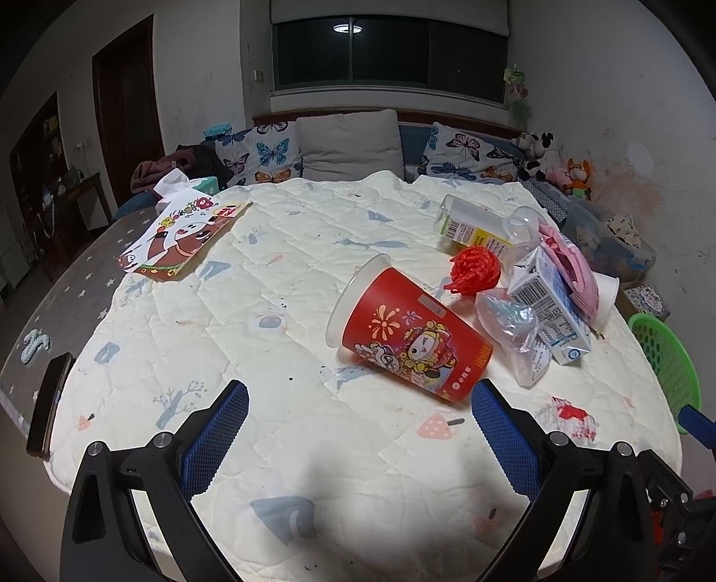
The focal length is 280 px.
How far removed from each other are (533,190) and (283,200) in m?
1.470

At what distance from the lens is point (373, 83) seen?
179.7 cm

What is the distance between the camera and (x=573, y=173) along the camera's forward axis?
1028mm

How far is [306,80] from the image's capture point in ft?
5.891

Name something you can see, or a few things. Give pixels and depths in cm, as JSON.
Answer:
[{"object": "red cup", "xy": [410, 342], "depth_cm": 18.8}]

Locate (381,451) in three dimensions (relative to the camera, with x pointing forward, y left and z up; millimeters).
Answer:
(182, -18, -108)

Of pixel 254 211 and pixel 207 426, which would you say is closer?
pixel 207 426

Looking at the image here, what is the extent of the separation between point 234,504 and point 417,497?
0.431ft

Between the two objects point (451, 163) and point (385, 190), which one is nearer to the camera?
point (385, 190)

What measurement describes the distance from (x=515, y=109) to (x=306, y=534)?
8.424 feet

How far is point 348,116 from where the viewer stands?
1323 millimetres

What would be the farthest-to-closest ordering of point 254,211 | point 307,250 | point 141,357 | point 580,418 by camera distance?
1. point 254,211
2. point 307,250
3. point 141,357
4. point 580,418

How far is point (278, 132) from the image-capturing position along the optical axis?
4.475ft

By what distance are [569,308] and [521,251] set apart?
109mm

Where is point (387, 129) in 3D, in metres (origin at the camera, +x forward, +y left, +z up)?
(1.322, -0.173, 0.987)

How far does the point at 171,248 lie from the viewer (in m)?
0.388

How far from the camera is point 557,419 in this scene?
0.149 m

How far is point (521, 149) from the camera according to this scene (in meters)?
1.340
